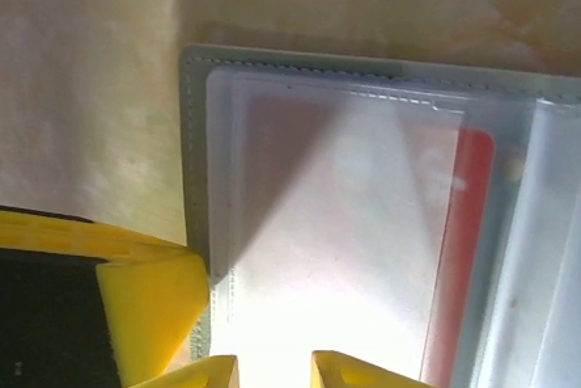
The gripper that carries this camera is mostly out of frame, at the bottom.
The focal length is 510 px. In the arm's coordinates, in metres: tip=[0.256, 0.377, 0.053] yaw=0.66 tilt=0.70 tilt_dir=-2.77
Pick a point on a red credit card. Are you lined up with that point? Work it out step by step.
Red credit card: at (461, 243)
Where the gripper would land, going straight down: (362, 306)
Error right in the picture ≈ 0.022 m
Error up in the picture ≈ 0.021 m
Picture right, in the arm's axes = (cos(yaw), sin(yaw)) = (cos(0.66), sin(0.66)) = (0.790, 0.613)
Picture up, in the arm's axes = (-sin(yaw), cos(yaw)) = (-0.613, 0.790)
Move = error right × picture right + error up × picture up = 0.022 × (0.790, 0.613) + 0.021 × (-0.613, 0.790) = (0.005, 0.030) m
Target = tip + move = (0.256, 0.377) + (0.005, 0.030) = (0.261, 0.407) m
Distance to move = √(0.005² + 0.030²) = 0.030 m
Lined up (within 0.02 m)? 0.030 ≥ 0.02, so no
